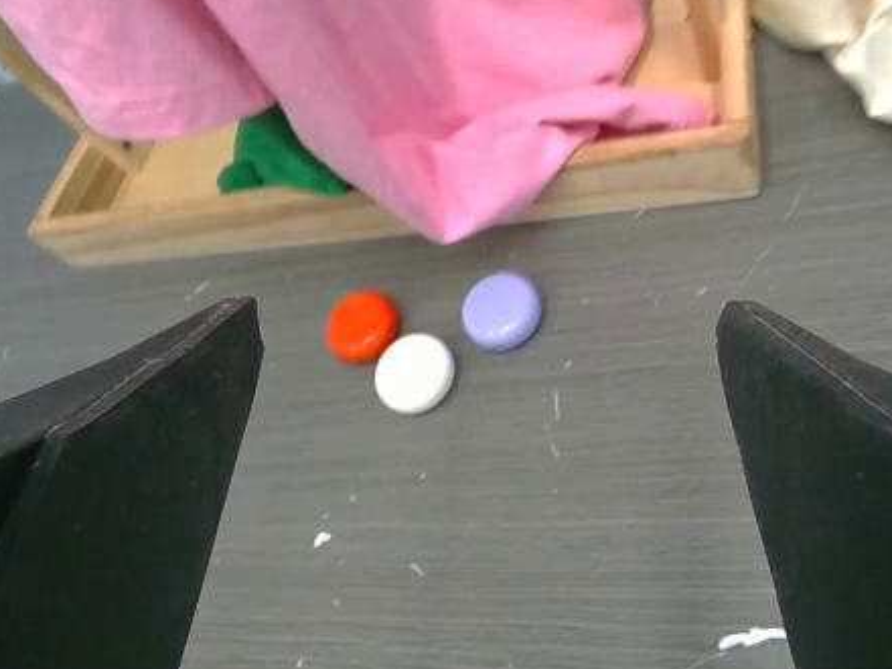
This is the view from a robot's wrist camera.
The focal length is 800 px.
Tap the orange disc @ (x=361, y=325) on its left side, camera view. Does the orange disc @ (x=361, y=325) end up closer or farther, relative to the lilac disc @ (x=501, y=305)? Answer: closer
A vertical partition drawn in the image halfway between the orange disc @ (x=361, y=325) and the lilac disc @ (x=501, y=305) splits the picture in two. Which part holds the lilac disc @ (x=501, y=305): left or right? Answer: right
